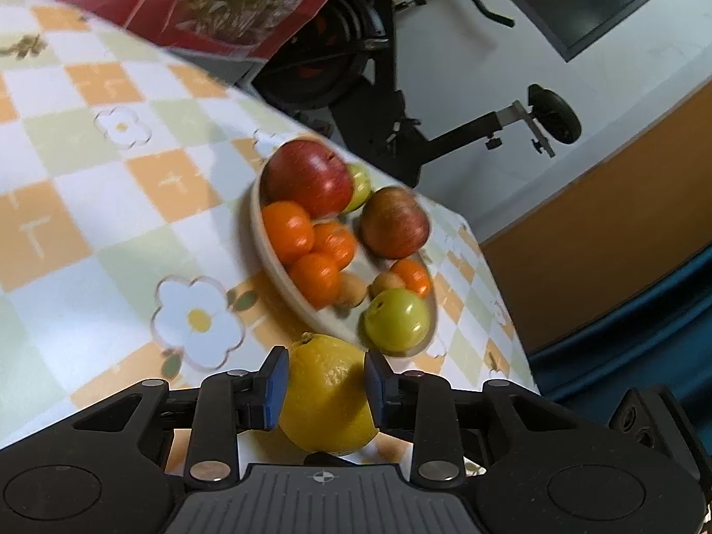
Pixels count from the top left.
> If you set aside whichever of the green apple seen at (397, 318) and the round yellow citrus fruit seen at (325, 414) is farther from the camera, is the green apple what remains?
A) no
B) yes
A
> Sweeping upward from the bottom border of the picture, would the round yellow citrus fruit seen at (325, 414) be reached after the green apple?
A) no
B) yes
A
